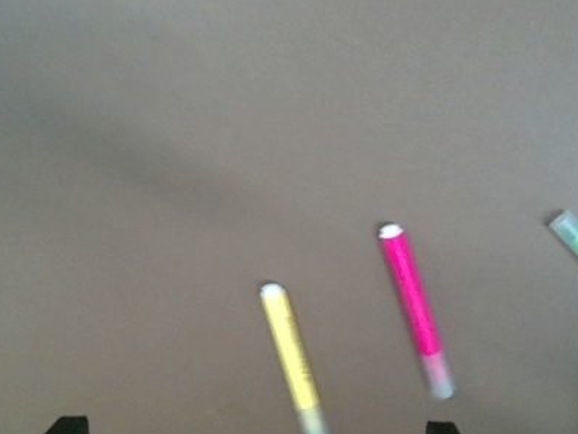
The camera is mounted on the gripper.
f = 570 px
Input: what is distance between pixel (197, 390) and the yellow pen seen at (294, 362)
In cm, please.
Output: ~8.4 centimetres
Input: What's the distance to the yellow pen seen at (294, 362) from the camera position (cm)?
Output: ~41.2 centimetres
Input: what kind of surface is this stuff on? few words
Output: plain grayish-brown flat surface
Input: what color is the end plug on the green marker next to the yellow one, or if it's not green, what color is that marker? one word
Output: Pink
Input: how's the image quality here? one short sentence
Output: The image is a bit soft and grainy.
